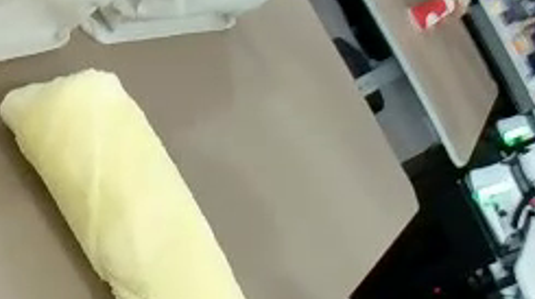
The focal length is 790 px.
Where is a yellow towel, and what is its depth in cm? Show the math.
Pixel: (134, 217)
Edges: (88, 254), (188, 192)
Apparent span = sqrt((188 - 88)^2 + (254 - 192)^2) = 118 px
Real span: about 7.5 cm
Distance = focal length * real span / apparent span = 790 * 7.5 / 118 = 50.2 cm
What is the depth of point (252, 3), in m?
0.790
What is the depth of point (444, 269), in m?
1.966
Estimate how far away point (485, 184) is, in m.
1.876
